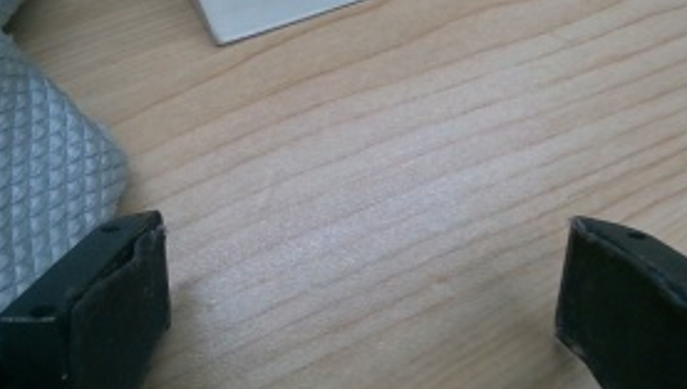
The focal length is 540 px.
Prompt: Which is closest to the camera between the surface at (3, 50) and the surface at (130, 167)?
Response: surface at (3, 50)

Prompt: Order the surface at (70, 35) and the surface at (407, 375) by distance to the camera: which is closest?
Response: surface at (407, 375)

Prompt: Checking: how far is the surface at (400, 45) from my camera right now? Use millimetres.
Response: 143

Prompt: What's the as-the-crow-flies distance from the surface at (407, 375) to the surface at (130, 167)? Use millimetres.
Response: 74

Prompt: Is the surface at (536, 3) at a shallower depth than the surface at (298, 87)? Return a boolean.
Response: False

